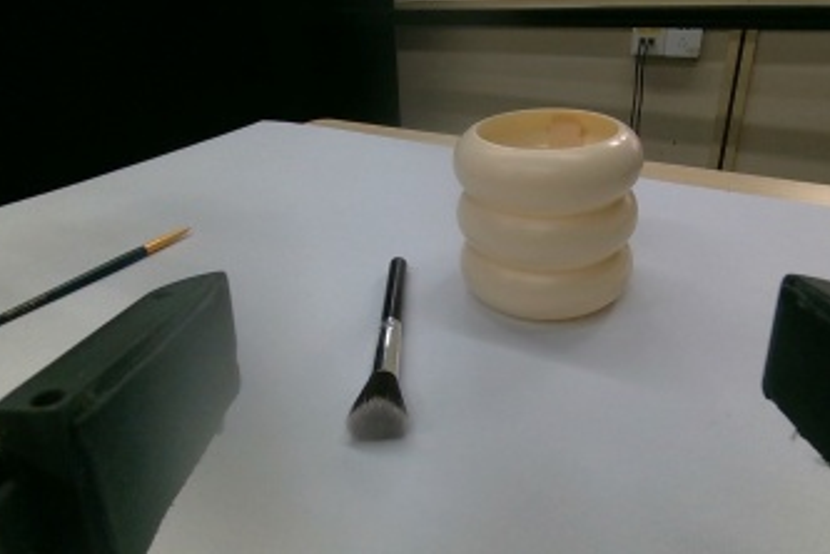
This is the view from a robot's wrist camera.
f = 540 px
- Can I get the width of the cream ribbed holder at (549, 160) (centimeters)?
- Approximately 10 centimeters.
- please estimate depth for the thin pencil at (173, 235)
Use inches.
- Roughly 17 inches.
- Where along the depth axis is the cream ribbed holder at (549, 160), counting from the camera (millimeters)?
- About 261 millimeters.
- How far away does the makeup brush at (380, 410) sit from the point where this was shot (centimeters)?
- 24 centimeters or so.
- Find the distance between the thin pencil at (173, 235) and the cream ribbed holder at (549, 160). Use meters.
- I'd say 0.32 meters.
